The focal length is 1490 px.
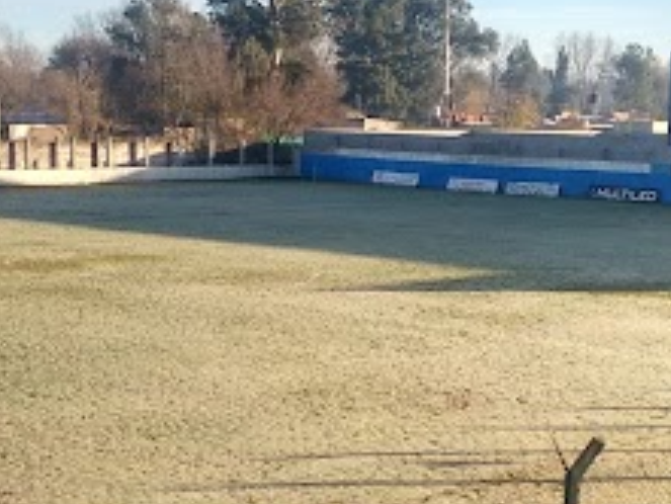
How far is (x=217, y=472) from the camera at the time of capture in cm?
1238

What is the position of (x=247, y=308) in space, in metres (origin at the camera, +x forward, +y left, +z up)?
(22.57, 1.33, -0.85)

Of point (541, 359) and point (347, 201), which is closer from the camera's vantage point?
point (541, 359)

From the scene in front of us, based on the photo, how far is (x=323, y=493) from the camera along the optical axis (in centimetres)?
1169

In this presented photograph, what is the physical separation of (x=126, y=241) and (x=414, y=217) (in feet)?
37.4

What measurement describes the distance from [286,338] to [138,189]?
35593 millimetres

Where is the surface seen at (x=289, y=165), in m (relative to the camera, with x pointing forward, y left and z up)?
(63.80, 1.95, 3.68)

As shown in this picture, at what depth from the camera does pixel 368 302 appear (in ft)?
76.9

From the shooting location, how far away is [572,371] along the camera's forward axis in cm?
1728

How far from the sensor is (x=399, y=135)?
60.5 metres

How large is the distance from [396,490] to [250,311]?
34.6 ft

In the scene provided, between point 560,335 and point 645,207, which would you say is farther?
point 645,207

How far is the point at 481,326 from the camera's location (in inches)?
824

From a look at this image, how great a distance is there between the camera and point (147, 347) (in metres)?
18.8

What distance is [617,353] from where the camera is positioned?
1858cm

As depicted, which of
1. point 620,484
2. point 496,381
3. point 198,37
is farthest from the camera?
point 198,37

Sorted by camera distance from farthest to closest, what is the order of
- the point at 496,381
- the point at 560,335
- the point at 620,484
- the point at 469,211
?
the point at 469,211 > the point at 560,335 > the point at 496,381 > the point at 620,484

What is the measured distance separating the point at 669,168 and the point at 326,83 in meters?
31.7

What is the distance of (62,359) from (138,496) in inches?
256

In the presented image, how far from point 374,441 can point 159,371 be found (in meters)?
4.27

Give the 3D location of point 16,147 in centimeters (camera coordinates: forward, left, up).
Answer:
(5756, 1229, 403)

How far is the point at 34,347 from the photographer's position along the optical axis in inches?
736

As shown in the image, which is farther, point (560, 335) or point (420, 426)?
point (560, 335)
